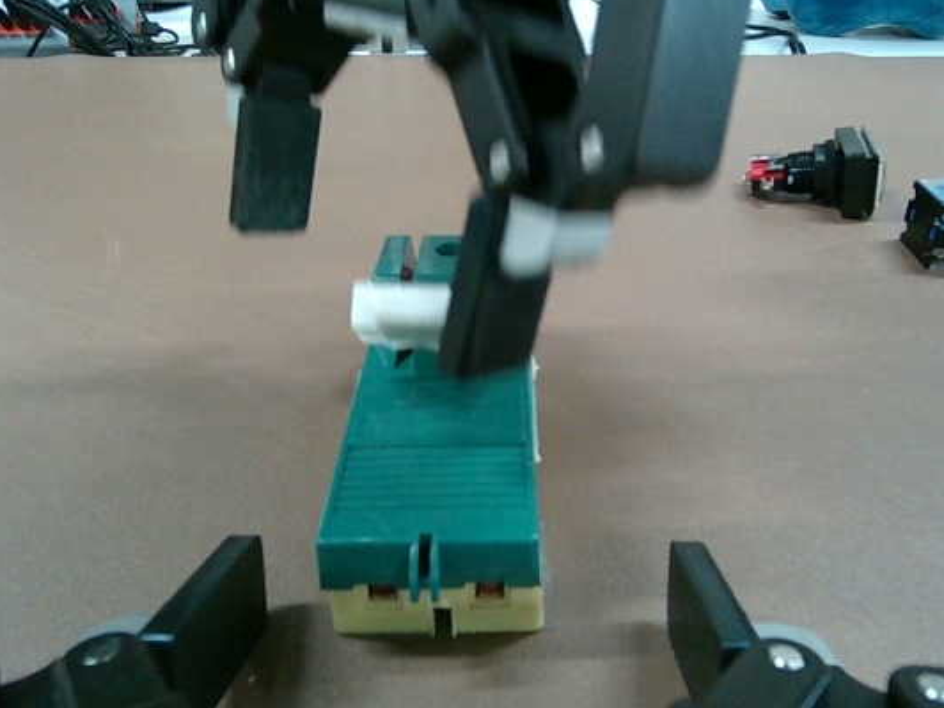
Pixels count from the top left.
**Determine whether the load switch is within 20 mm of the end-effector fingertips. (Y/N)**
N.

